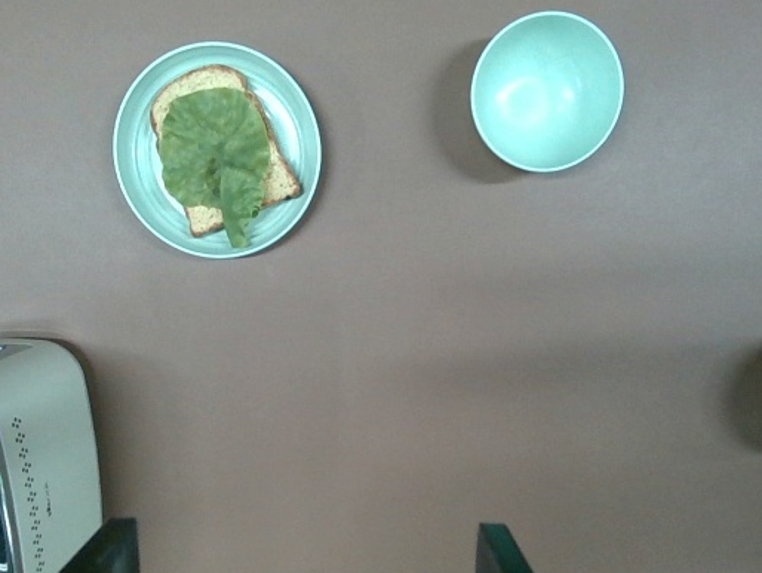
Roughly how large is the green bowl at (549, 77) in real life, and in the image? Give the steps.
Real span ~ 13.7 cm
Edge pixels: (494, 38), (600, 145)
Span in pixels = sqrt((600 - 494)**2 + (145 - 38)**2) = 151 px
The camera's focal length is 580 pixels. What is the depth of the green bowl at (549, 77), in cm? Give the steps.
Distance = focal length * real span / span in pixels = 580 * 13.7 / 151 = 52.6 cm
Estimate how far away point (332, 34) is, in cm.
55.0
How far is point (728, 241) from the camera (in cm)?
58.4
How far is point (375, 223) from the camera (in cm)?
58.3
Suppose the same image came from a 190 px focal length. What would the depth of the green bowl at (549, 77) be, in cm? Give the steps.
Distance = focal length * real span / span in pixels = 190 * 13.7 / 151 = 17.2 cm
